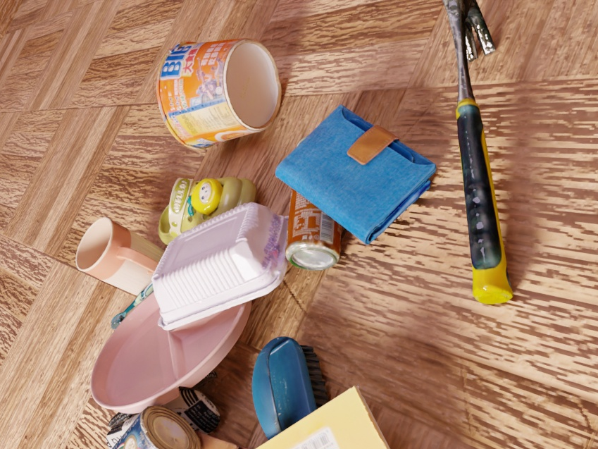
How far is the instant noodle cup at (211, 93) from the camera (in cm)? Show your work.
Edge pixels: (157, 93), (281, 93)
Physical span ≈ 17.0 cm
Span in the image = 281 - 157 = 124 px
Focal length ≈ 650 px
Depth = focal length * physical span / span in the image = 650 * 17.0 / 124 = 89.1 cm
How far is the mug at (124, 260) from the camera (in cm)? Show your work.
Edge pixels: (81, 238), (153, 272)
Physical span ≈ 11.2 cm
Span in the image = sqrt((153 - 81)^2 + (272 - 238)^2) = 80 px
Depth = focal length * physical span / span in the image = 650 * 11.2 / 80 = 91.0 cm
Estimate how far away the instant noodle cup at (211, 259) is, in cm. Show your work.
Edge pixels: (153, 290), (286, 237)
Physical span ≈ 16.5 cm
Span in the image = sqrt((286 - 153)^2 + (290 - 237)^2) = 143 px
Depth = focal length * physical span / span in the image = 650 * 16.5 / 143 = 75.0 cm
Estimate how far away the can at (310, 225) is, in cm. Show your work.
Edge pixels: (296, 191), (296, 267)
Physical span ≈ 8.3 cm
Span in the image = 267 - 191 = 76 px
Depth = focal length * physical span / span in the image = 650 * 8.3 / 76 = 71.0 cm
